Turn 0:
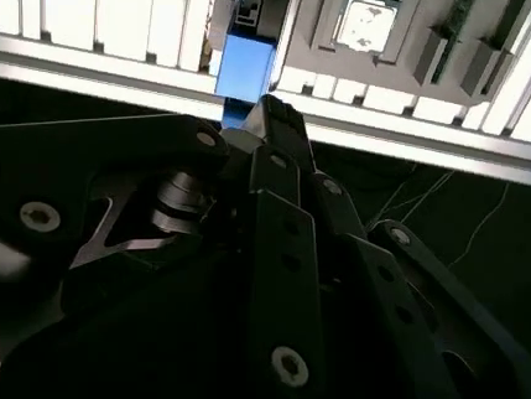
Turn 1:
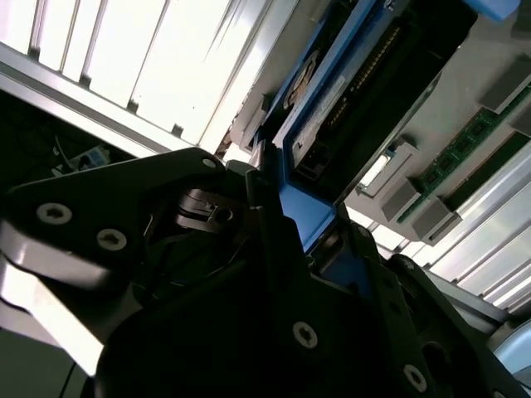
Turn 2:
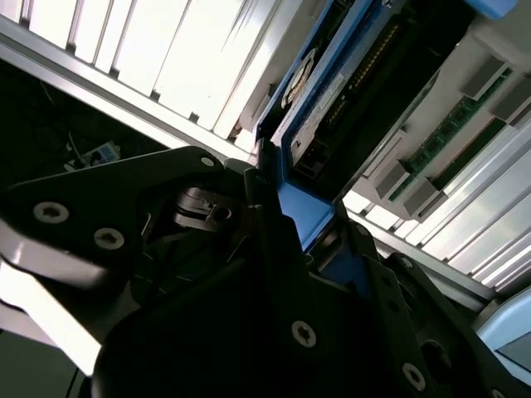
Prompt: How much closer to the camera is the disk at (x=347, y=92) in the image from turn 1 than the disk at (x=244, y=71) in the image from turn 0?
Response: 7.6 centimeters

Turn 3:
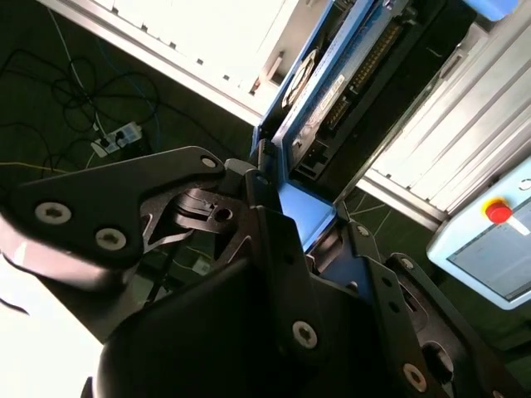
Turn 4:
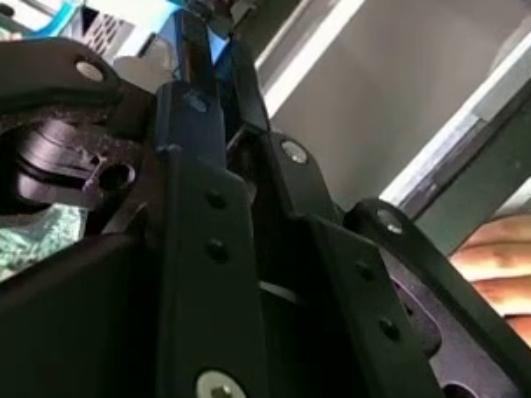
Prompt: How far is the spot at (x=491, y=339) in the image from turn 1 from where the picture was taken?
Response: approximately 36.7 centimeters

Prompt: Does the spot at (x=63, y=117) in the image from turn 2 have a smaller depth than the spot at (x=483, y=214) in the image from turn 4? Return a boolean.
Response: false

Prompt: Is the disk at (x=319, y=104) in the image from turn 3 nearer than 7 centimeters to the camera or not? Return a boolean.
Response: false

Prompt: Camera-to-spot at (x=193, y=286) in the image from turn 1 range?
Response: approximately 7.3 centimeters

